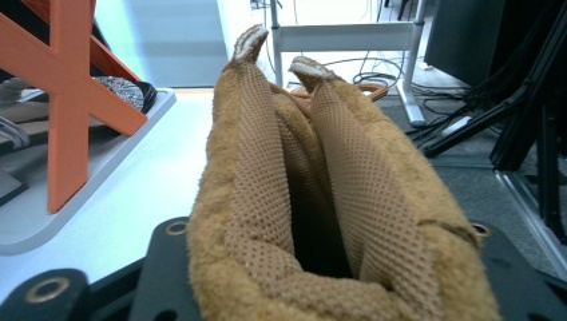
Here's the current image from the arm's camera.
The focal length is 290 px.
From the viewpoint of this photo, the surface at column 476, row 102 is 1376mm away.
From the viewpoint of this photo, the surface at column 50, row 186 is 225mm away.
From the viewpoint of this photo, the surface at column 126, row 201 is 251mm away.
From the viewpoint of this photo, the surface at column 195, row 50 is 1684mm away.
From the viewpoint of this photo, the surface at column 71, row 232 is 228mm away.
From the viewpoint of this photo, the surface at column 125, row 84 is 320mm away.
In camera coordinates, the surface at column 458, row 30 has a depth of 1443mm.
